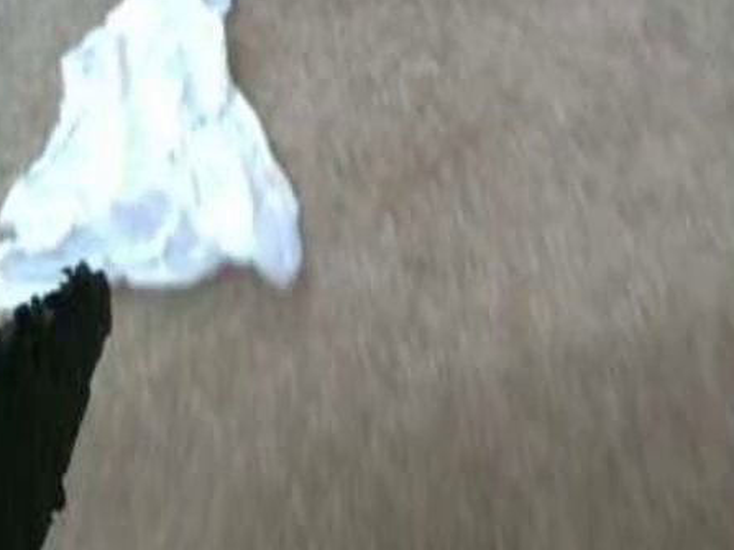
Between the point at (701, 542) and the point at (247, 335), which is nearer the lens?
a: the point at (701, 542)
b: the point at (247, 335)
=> a: the point at (701, 542)
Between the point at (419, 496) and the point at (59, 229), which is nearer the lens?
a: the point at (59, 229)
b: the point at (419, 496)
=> b: the point at (419, 496)
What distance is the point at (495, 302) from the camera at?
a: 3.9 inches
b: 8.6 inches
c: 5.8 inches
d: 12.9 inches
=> b: 8.6 inches
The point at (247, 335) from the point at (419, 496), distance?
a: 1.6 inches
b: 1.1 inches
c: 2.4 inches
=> c: 2.4 inches
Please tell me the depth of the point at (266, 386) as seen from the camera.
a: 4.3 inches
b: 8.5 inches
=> b: 8.5 inches
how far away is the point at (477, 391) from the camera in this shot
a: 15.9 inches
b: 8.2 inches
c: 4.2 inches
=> b: 8.2 inches
